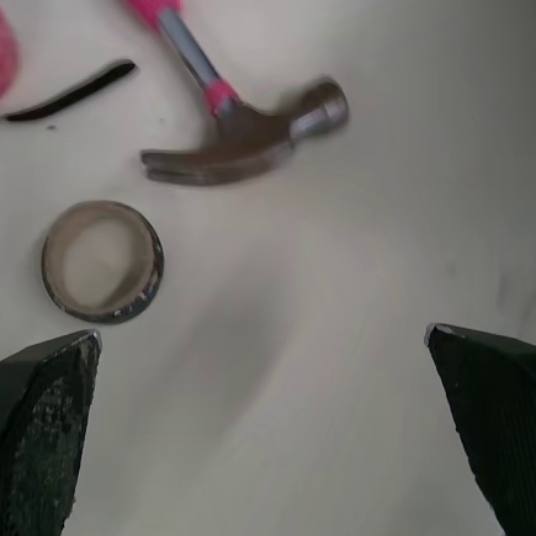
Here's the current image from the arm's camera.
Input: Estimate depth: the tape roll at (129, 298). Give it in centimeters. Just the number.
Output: 15.6
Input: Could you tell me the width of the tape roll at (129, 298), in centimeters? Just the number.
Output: 4.0
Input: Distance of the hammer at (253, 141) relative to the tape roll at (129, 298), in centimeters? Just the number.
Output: 6.8
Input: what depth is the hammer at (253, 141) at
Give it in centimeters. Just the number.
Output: 16.6
